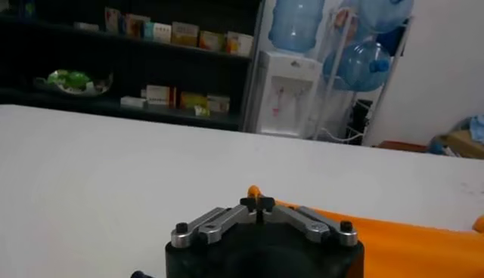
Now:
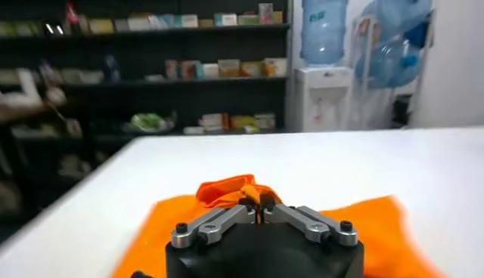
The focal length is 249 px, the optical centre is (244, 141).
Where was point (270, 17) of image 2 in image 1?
out of view
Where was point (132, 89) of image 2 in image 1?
[56, 36]
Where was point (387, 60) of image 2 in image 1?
[357, 61]
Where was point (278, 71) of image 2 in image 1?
[241, 49]
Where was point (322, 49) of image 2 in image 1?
[293, 34]
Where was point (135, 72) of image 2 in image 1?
[62, 14]
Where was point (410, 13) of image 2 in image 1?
[388, 14]
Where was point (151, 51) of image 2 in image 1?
out of view
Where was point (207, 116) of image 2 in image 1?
[152, 87]
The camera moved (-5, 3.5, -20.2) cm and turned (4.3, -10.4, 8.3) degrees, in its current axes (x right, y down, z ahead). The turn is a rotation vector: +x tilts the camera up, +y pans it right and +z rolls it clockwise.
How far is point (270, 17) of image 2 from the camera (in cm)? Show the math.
In image 1: out of view, so can't triangulate
Estimated depth ≈ 156.4 cm
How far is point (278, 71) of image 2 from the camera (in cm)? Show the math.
In image 1: (241, 49)
Lens distortion: small
Without the rotation = (241, 49) rotated by (-4.3, 10.4, -8.3) degrees = (274, 67)
Shift in x = 274 - 278 = -4 px, too small to triangulate
Estimated depth ≈ 158.2 cm
